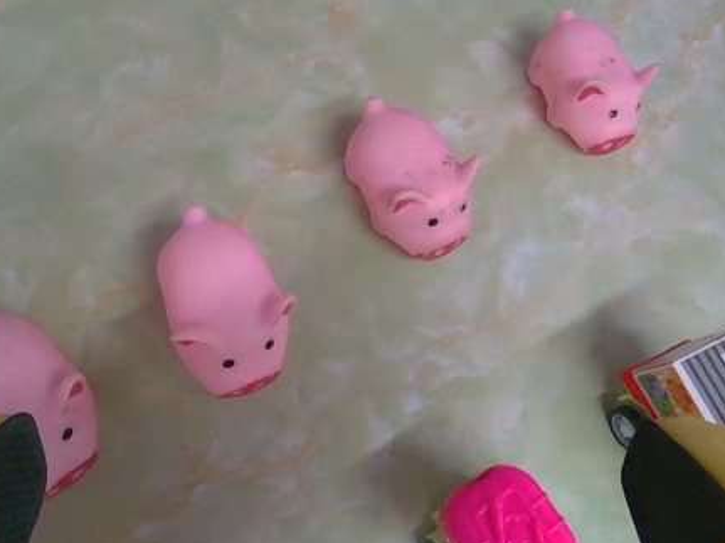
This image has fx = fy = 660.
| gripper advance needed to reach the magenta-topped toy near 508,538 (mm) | 23 |
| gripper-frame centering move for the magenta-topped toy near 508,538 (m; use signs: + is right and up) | 0.04, -0.06 |
